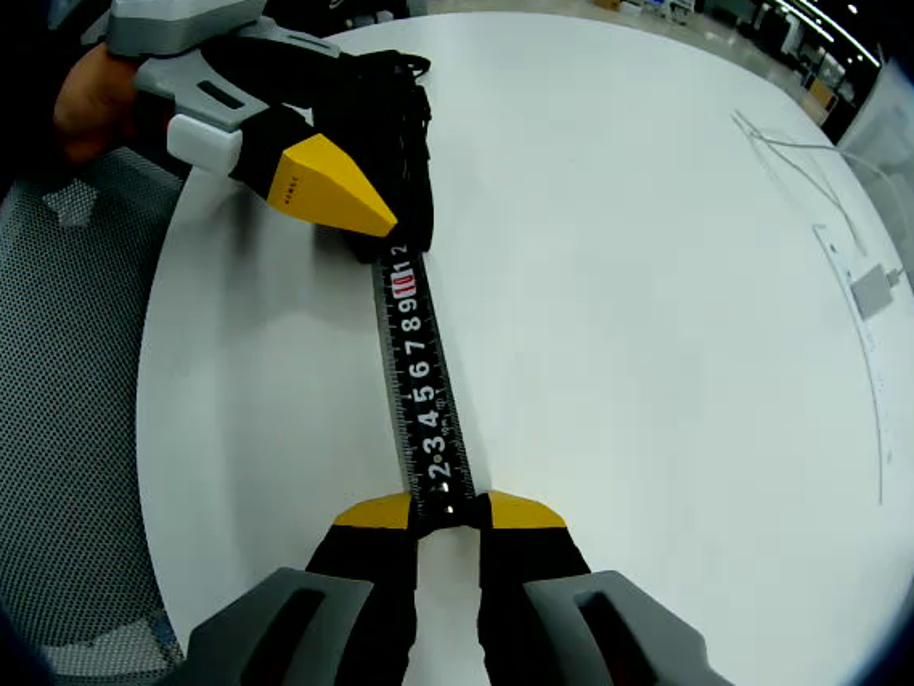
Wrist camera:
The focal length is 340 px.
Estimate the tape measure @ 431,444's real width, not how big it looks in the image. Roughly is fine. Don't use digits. two centimetres
